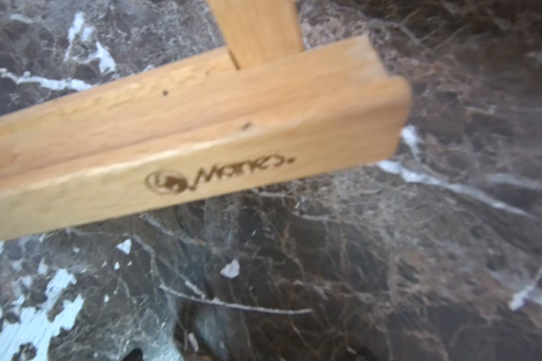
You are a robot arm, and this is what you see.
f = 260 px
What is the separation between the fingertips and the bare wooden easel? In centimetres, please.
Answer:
7.6
